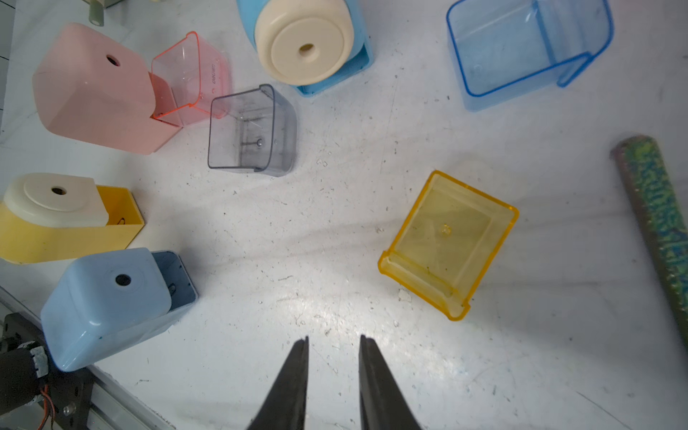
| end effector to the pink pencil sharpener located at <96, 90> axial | 12.0 centimetres. |
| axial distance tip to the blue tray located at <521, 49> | 10.3 centimetres. |
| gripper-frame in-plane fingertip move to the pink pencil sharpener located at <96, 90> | 16.5 centimetres left, 8.6 centimetres up. |
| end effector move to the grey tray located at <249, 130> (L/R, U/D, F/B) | 7.3 centimetres left, 5.6 centimetres up, 14.8 centimetres forward. |
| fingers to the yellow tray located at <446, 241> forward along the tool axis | 6.6 centimetres. |
